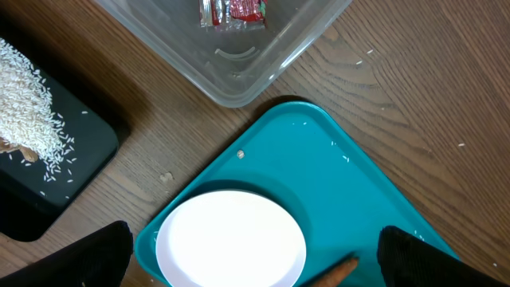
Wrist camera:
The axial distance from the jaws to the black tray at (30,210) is 172 mm.
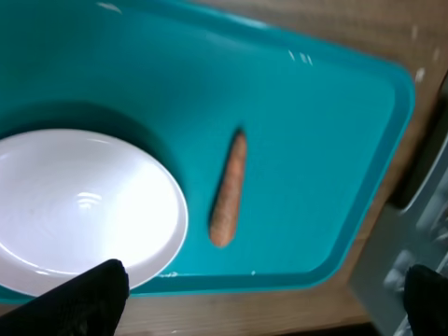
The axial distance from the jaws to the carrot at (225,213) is 184 mm.
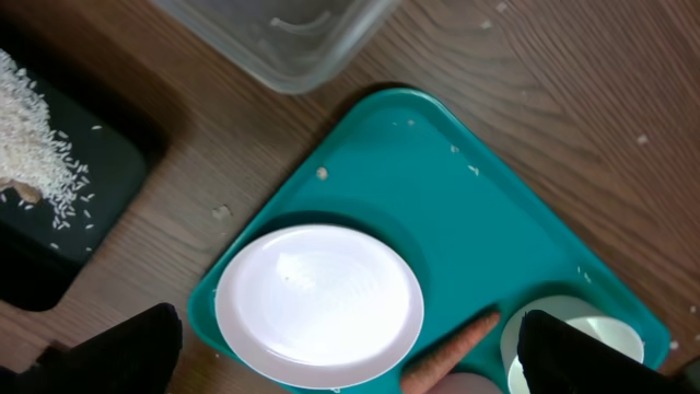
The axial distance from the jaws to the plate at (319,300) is 185 mm.
